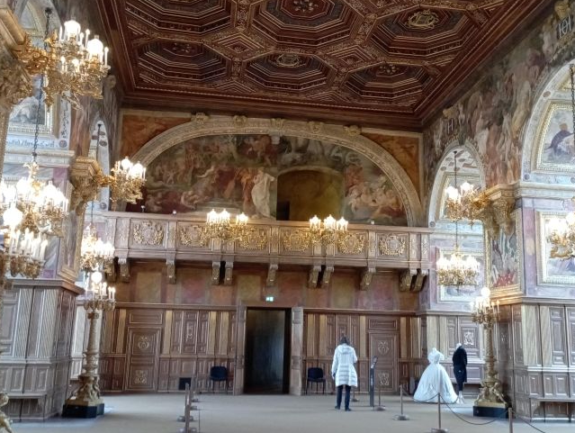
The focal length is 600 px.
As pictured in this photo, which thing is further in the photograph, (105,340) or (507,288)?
(105,340)

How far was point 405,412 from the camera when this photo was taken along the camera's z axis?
13.4m

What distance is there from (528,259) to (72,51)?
32.6ft

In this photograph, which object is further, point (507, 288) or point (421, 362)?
point (421, 362)

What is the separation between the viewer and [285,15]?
14.2 m

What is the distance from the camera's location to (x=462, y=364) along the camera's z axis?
16.2 meters

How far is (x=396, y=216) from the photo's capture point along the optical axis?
19332 millimetres

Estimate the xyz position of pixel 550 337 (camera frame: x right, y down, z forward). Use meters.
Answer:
(5.51, 2.53, 12.28)

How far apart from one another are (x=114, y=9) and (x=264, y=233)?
7.51m

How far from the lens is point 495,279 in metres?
13.9

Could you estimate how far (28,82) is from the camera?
7.30 meters

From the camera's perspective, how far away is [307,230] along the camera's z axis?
18080 millimetres

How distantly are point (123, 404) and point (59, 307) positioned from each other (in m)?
4.11

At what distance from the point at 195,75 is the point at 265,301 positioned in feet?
23.3

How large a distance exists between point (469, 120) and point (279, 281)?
7.50 meters

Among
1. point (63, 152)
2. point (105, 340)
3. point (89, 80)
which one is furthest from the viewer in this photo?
point (105, 340)

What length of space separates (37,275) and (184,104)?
1217 centimetres

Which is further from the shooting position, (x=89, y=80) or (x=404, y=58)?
(x=404, y=58)

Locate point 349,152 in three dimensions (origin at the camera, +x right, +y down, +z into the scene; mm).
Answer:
(2038, -2088, 19526)

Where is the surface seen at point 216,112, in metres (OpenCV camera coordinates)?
(-2.22, -3.25, 18.99)

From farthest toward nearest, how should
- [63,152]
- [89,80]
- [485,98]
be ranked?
[485,98]
[63,152]
[89,80]

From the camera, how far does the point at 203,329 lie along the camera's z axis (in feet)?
60.1

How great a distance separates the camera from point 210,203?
1878cm
